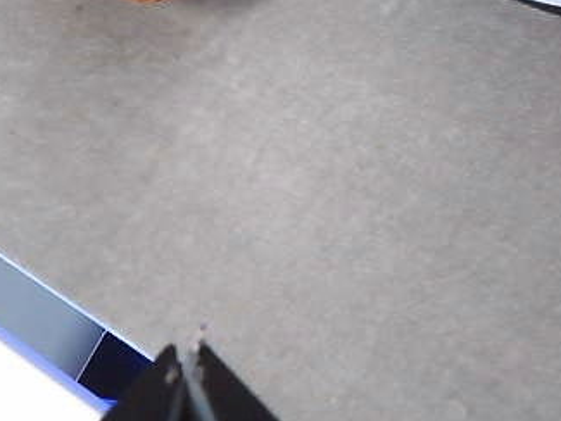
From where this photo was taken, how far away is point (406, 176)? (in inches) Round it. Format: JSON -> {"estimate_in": 15}
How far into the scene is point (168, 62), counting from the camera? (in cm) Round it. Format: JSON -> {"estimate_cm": 42}
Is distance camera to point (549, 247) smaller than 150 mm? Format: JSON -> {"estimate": false}
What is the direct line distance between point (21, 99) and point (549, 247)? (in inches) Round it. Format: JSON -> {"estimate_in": 11}
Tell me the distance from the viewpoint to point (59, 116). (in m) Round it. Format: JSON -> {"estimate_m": 0.43}
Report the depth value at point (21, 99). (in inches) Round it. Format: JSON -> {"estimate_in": 17}
